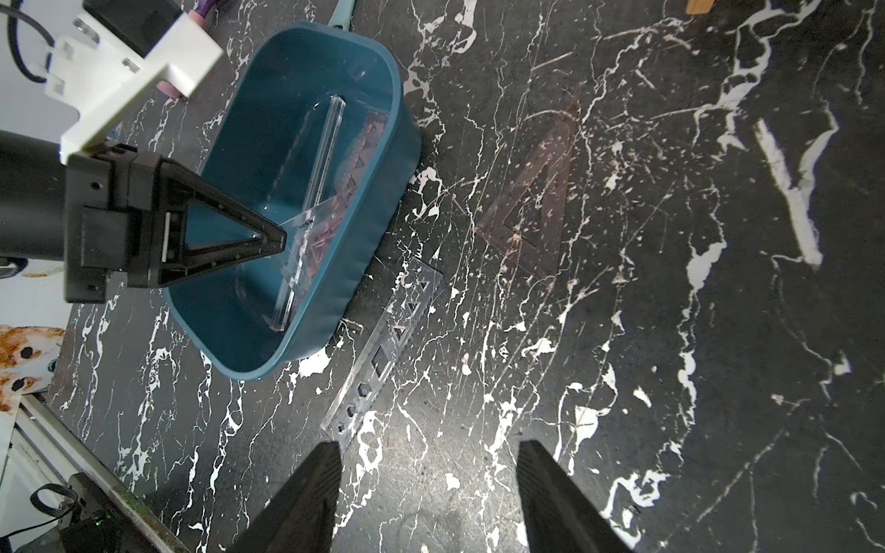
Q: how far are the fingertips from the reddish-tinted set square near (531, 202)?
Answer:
My estimate: 18.1cm.
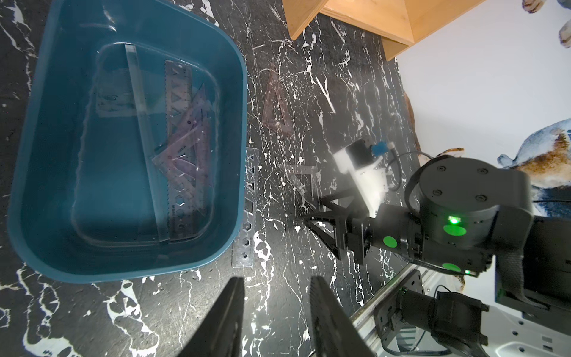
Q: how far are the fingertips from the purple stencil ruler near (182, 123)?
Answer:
My estimate: 22.8cm.
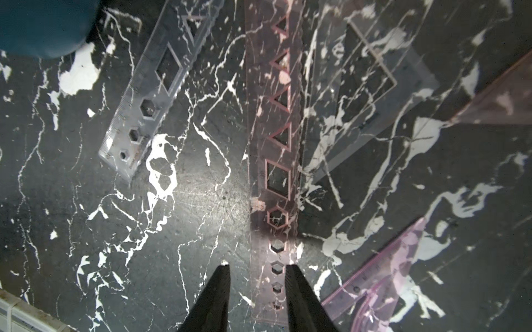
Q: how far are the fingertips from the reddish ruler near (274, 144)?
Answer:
My estimate: 6.9cm.
